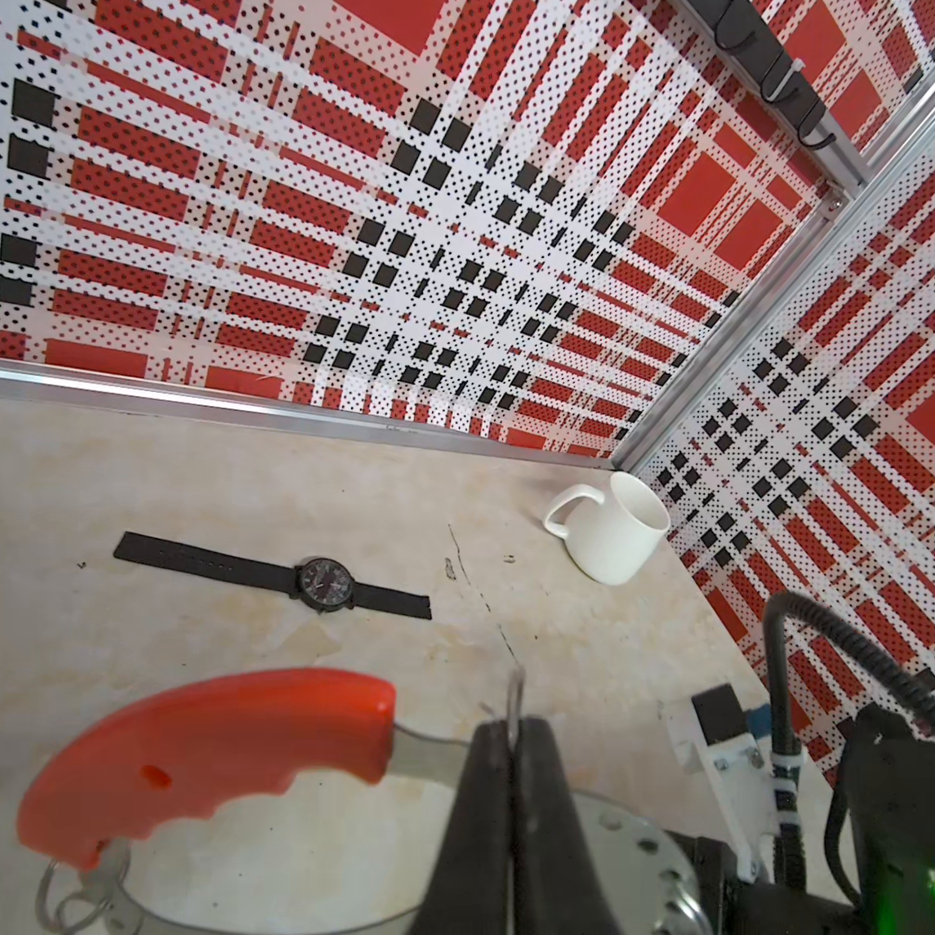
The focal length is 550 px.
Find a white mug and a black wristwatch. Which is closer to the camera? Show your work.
White mug: pixel (611, 532), depth ≈ 57.1 cm
Black wristwatch: pixel (317, 582), depth ≈ 40.5 cm
Comparison: 40.5 < 57.1
Closer to the camera: black wristwatch
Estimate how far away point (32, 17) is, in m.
0.311
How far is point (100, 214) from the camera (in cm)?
39.4
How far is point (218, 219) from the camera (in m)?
0.429
